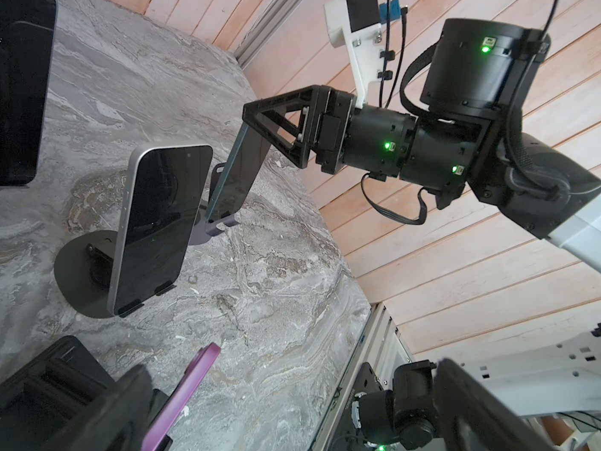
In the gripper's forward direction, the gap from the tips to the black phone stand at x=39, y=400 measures 52 mm.
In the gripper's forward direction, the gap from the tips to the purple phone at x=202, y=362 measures 44 mm.
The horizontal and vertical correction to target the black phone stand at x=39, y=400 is 165 mm to the left and 99 mm down.
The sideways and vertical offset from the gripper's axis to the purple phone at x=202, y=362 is 50 mm to the left and 53 mm down.
